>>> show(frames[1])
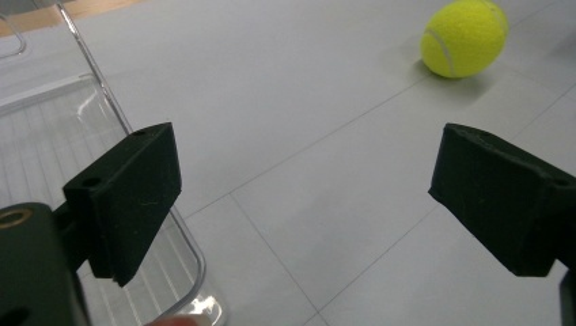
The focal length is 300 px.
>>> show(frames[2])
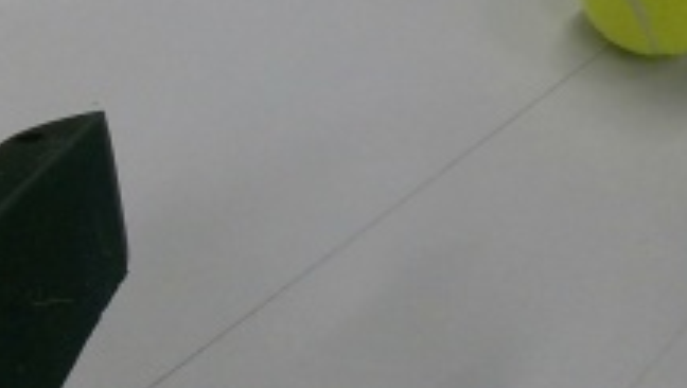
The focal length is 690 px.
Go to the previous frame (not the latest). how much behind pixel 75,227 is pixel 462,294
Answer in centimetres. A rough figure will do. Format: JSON {"estimate_cm": 10}
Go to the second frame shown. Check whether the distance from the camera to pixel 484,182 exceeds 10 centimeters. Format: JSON {"estimate": true}
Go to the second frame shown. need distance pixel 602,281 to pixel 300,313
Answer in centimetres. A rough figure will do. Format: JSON {"estimate_cm": 10}
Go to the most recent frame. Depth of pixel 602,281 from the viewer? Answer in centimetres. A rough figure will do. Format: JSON {"estimate_cm": 21}
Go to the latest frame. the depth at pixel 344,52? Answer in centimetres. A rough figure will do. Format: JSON {"estimate_cm": 28}
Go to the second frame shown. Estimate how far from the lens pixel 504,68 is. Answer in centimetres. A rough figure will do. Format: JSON {"estimate_cm": 27}
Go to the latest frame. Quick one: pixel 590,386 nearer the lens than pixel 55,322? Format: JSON {"estimate": false}
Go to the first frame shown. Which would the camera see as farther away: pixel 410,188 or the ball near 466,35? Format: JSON {"estimate": "ball near 466,35"}
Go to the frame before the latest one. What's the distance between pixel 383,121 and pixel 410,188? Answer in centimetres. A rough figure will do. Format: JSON {"estimate_cm": 7}
